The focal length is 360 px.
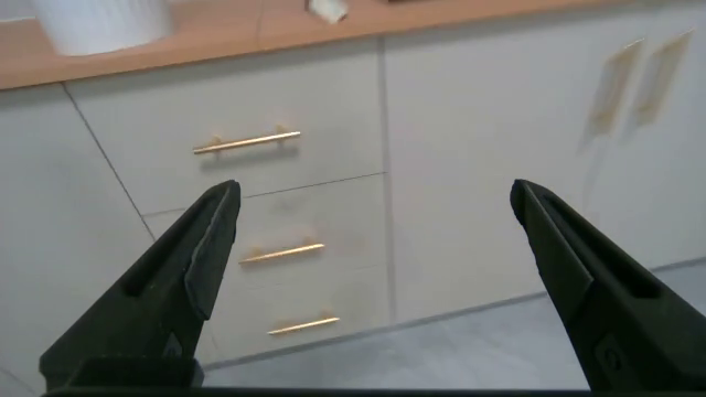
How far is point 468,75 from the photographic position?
55.2 centimetres

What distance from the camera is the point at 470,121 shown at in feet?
2.008

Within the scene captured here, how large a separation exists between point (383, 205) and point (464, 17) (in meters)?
0.340

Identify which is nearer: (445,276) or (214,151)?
(214,151)

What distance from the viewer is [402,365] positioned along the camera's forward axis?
0.899 meters

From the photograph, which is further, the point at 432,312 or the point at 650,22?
the point at 432,312

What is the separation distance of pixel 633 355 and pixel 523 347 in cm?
98.3

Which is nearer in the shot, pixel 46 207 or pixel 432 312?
pixel 46 207

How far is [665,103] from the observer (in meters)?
0.675

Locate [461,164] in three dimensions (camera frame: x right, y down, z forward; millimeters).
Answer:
(208, -61, 665)

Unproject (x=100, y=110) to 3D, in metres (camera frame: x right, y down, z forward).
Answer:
(-0.328, -0.115, 0.472)

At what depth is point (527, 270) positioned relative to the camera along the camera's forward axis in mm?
920

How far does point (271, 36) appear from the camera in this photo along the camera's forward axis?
1.510ft

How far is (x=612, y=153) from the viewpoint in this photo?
72.7 cm

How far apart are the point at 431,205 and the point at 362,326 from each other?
39.6 cm

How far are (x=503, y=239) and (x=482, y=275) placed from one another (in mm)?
121

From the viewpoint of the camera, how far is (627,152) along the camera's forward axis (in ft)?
2.408

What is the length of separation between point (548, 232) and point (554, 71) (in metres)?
0.591

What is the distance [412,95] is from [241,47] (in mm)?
258

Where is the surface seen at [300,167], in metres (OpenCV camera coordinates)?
(-0.080, -0.051, 0.593)

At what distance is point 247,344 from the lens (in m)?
0.849
